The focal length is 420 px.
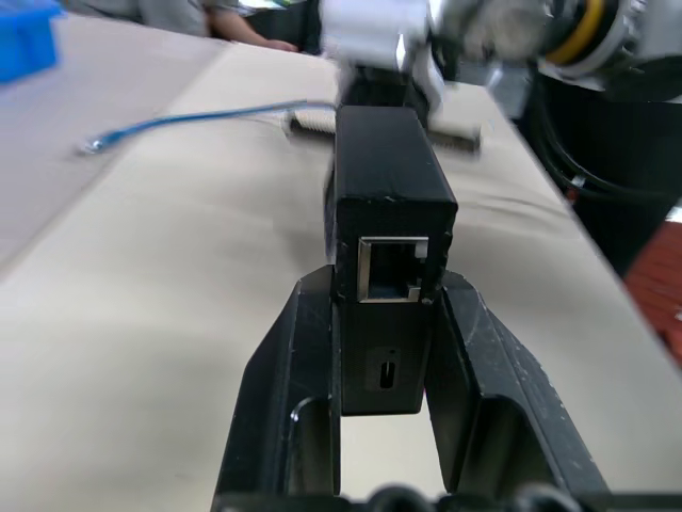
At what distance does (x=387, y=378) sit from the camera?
0.085 m

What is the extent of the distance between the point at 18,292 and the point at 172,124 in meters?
0.214

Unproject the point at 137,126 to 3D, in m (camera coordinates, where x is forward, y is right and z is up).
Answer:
(0.359, -0.175, 0.113)

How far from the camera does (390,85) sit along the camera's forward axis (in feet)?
0.667

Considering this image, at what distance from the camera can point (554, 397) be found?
6.2cm

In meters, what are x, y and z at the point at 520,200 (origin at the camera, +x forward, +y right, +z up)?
(0.362, 0.155, 0.050)

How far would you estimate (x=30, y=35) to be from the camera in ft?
1.225

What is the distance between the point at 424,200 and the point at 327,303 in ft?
0.084

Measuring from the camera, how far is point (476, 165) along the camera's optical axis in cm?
39.9

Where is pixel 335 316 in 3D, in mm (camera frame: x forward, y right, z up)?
(75, -1, -10)

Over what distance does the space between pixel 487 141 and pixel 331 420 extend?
1.450ft

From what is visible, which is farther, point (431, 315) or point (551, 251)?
point (551, 251)

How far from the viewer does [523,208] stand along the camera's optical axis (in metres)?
0.352

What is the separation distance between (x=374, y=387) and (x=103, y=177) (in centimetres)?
28.8

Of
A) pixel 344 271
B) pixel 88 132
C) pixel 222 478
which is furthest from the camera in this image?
pixel 88 132

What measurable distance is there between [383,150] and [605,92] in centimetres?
31.8

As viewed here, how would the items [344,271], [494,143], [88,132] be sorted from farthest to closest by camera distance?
[494,143] > [88,132] > [344,271]

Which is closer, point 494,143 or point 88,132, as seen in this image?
point 88,132

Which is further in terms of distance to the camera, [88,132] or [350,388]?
[88,132]

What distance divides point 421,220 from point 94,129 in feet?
1.205

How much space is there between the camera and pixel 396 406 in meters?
0.090

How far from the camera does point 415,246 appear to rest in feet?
0.241

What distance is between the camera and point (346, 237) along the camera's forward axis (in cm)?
7.2
